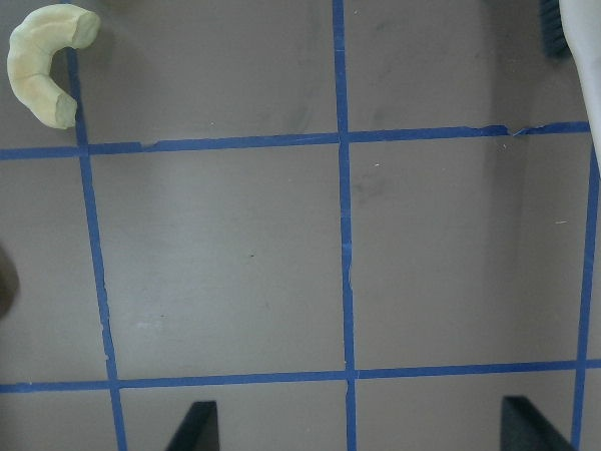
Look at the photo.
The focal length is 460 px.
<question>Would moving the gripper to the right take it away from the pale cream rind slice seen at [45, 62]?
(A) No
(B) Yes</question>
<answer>B</answer>
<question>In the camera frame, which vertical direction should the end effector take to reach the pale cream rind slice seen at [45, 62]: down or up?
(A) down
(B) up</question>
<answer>B</answer>
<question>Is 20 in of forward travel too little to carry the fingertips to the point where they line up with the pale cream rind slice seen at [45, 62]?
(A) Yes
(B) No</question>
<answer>B</answer>
